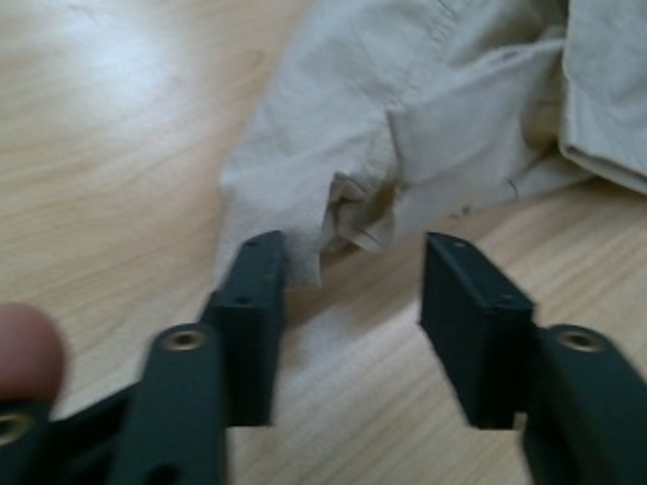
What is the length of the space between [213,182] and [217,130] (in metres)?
0.028

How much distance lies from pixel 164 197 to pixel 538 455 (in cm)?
13.6

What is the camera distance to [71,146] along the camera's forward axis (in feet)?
0.541

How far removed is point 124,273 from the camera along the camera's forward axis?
5.46 inches

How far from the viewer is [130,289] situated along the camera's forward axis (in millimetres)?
136

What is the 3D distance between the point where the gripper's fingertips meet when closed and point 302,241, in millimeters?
18

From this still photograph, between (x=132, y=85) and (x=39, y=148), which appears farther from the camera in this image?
(x=132, y=85)

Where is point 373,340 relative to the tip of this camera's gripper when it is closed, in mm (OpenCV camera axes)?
(8, 23, 22)

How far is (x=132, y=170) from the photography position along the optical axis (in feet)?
0.531

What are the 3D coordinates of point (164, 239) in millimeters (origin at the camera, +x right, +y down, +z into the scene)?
(-54, -1, 147)

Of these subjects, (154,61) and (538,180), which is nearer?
(538,180)

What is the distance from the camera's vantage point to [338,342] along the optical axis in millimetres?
134

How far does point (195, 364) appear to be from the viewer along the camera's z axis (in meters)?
0.064

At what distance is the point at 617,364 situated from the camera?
0.207ft

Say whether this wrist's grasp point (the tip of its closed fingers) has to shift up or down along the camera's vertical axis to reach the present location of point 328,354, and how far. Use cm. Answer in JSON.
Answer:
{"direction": "down", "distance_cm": 2.6}

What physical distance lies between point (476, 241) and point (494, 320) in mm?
94

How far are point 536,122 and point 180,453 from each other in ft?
0.518

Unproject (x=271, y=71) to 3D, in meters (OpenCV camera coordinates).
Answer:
(-0.024, -0.078, 0.201)

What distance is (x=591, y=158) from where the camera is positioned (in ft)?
0.533

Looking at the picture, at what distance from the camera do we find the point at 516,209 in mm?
172

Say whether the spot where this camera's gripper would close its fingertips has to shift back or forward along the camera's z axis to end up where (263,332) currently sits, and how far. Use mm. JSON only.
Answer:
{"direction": "back", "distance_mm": 40}

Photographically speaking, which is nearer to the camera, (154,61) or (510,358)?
(510,358)

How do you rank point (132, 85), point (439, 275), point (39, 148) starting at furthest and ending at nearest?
point (132, 85) → point (39, 148) → point (439, 275)

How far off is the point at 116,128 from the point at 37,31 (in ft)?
0.259

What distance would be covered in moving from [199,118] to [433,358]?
13.0 centimetres

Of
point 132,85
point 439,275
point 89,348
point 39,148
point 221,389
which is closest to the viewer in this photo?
point 221,389

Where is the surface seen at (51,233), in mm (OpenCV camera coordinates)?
(-91, -3, 144)
